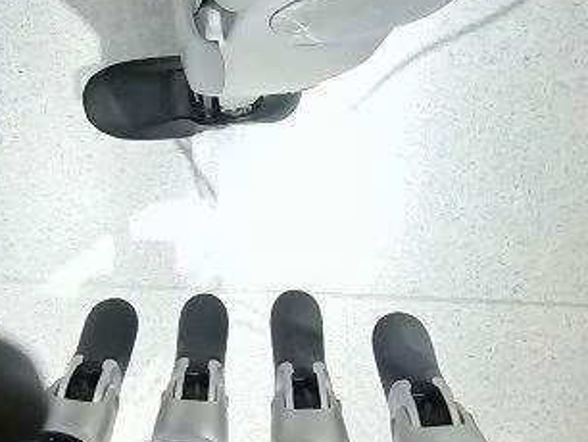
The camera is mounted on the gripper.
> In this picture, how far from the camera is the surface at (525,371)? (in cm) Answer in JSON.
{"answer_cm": 55.9}
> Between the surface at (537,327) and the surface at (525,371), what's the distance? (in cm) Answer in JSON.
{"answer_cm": 4.3}
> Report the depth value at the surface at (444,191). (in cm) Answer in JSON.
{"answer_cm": 53.6}
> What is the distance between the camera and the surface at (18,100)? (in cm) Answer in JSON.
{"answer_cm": 48.7}
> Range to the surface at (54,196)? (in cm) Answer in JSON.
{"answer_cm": 49.9}
